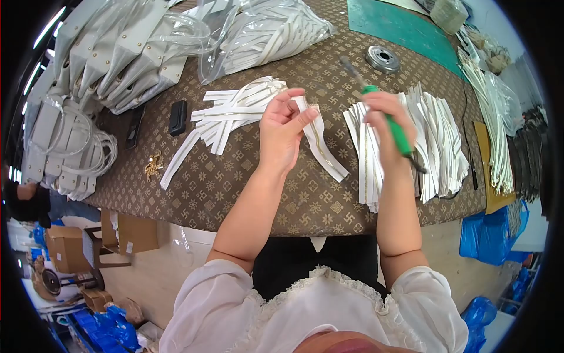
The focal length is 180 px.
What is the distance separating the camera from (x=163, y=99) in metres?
0.48

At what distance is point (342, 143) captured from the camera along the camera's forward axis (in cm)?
37.9

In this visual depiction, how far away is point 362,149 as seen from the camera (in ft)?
1.19

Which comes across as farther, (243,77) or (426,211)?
(243,77)

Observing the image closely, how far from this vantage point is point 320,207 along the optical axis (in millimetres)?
359

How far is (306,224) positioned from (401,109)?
27.3cm

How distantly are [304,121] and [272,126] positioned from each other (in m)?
0.05

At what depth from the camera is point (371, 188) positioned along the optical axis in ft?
1.13

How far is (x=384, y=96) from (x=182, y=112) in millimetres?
470

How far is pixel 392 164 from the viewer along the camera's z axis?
208 mm

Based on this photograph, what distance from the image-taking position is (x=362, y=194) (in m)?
0.35

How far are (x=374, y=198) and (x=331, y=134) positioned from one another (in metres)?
0.17

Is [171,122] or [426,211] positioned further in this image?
[171,122]

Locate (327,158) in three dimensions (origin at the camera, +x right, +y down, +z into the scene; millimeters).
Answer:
(97, -34, 351)

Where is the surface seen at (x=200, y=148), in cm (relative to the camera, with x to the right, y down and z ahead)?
(-19.7, -6.7, 42.1)

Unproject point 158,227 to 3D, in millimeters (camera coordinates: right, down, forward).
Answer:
(-985, 424, 1192)

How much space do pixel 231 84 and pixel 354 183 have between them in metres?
0.41

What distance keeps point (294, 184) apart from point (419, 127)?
1.068 feet

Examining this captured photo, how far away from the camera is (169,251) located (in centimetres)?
116.5

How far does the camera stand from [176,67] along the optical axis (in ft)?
1.51

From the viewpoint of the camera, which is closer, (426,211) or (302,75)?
(426,211)
